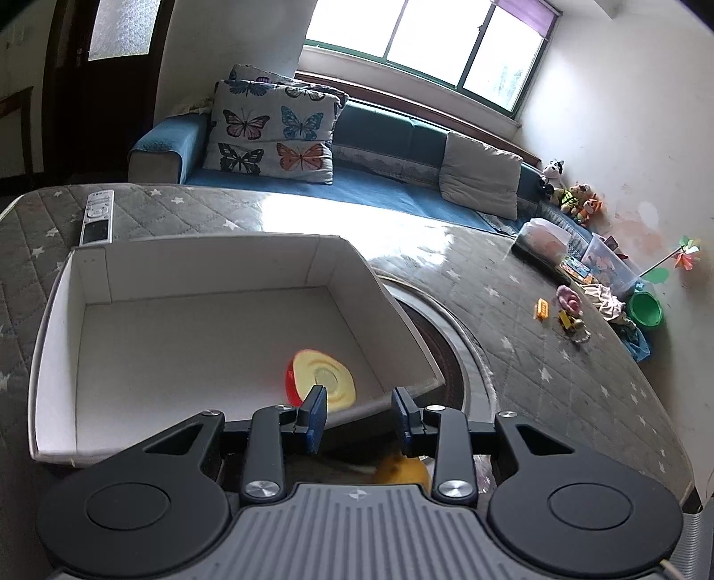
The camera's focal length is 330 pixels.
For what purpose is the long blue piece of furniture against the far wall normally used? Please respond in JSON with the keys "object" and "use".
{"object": "sofa", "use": "sitting or reclining"}
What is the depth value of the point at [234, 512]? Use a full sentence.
The distance between the camera and the point at [234, 512] comes out to 5 cm.
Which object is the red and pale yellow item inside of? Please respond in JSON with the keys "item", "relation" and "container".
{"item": "red and pale yellow item", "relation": "in", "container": "open white box"}
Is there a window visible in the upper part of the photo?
Yes, there is.
